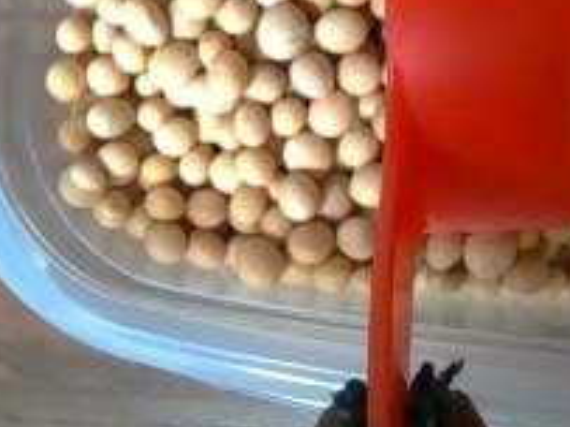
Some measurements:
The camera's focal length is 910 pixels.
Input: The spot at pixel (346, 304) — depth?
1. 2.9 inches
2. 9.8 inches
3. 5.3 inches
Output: 3
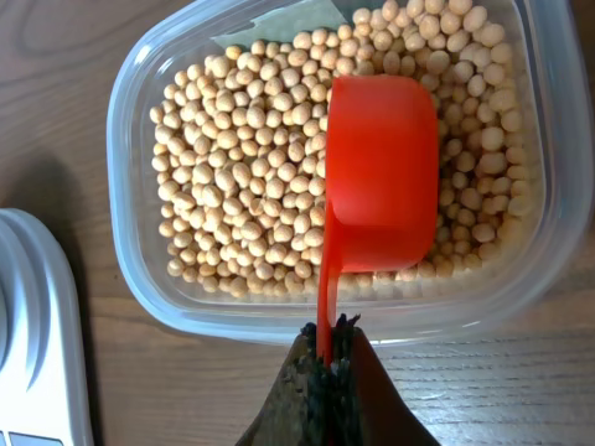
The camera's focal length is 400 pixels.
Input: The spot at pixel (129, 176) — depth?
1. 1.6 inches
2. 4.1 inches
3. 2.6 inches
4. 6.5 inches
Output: 4
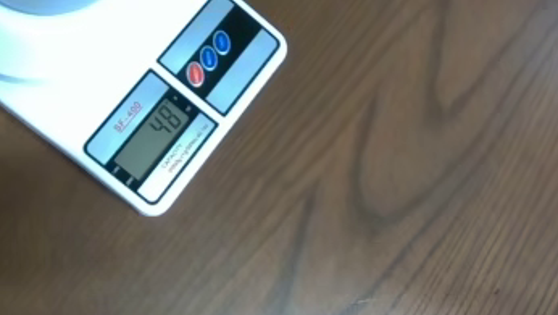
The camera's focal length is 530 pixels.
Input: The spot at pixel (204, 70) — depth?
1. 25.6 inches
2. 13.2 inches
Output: 2
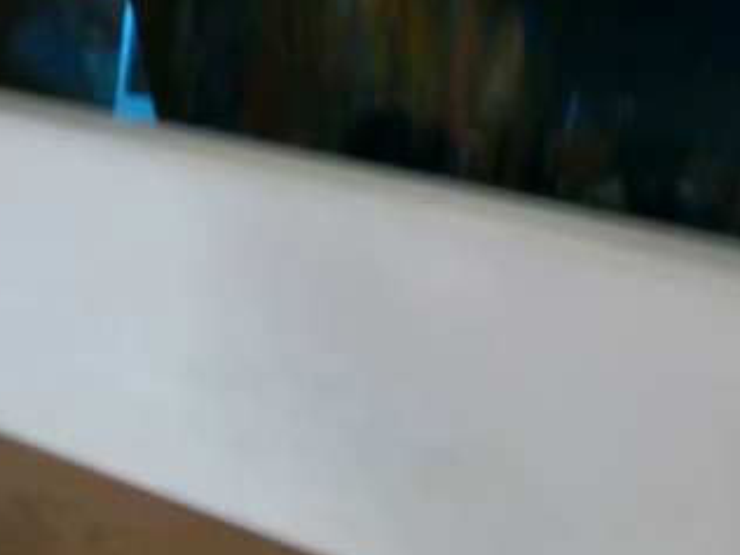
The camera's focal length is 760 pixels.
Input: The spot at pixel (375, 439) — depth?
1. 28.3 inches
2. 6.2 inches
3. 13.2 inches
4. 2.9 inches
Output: 1
